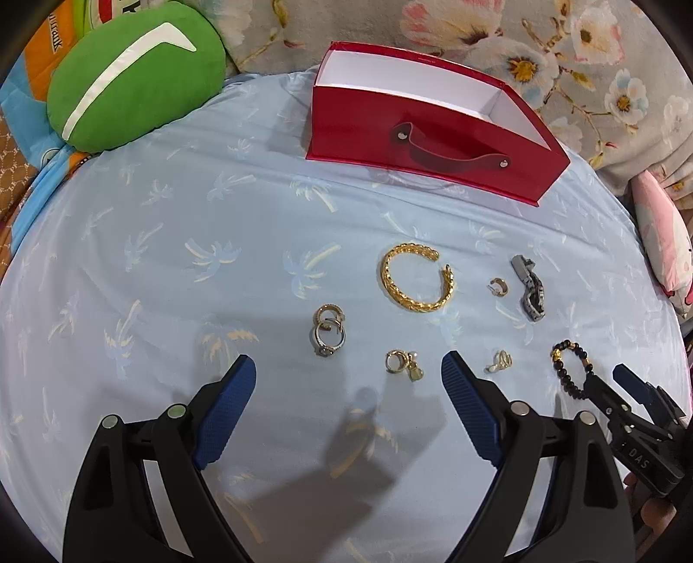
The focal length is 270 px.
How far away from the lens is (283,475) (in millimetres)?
118

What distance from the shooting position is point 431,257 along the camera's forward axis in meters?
0.216

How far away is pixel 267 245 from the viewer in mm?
204

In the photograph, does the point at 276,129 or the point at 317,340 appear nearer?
the point at 317,340

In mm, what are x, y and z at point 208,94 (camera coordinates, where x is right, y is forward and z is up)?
(-254, 350, 345)

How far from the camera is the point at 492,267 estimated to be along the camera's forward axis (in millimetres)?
224

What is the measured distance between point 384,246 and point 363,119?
136 millimetres

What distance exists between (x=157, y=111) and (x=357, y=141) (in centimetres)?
35.0

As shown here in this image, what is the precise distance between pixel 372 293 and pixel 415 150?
0.488 feet

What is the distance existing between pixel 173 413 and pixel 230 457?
81mm

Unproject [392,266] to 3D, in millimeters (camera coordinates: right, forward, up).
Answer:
(36, 208, 13)

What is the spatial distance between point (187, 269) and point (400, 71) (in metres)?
0.456

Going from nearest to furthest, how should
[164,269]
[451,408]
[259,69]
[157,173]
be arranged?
[451,408] < [164,269] < [157,173] < [259,69]

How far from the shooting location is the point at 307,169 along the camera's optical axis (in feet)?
0.865

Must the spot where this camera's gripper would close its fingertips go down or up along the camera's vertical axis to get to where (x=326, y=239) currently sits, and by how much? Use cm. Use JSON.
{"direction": "up", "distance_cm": 7.0}

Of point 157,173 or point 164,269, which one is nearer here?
point 164,269

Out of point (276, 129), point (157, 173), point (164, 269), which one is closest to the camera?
point (164, 269)

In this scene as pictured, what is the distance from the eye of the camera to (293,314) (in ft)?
0.575

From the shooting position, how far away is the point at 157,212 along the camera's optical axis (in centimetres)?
20.9

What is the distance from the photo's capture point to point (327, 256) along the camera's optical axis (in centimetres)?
20.5

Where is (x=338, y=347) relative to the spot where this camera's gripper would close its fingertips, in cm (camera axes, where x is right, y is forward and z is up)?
(-0.4, 3.5, -0.7)

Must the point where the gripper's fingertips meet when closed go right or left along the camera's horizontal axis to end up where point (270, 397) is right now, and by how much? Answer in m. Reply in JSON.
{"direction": "left", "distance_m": 0.044}

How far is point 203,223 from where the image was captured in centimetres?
20.8

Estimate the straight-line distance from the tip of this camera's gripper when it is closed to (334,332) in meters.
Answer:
0.042

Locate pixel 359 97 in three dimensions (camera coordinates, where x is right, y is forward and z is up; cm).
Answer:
(1.2, 21.0, 17.5)

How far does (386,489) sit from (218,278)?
7.16 inches

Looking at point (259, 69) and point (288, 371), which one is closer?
point (288, 371)
